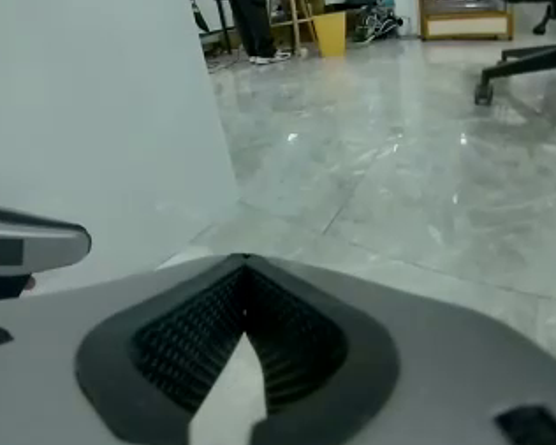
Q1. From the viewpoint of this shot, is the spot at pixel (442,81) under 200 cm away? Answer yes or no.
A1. Yes

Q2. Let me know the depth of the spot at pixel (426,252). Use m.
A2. 0.34

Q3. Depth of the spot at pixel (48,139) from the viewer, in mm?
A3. 210

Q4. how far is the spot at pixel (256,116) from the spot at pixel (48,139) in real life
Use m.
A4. 0.69

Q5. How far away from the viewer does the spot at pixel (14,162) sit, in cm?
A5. 19

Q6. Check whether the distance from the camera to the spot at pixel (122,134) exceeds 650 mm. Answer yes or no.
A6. No

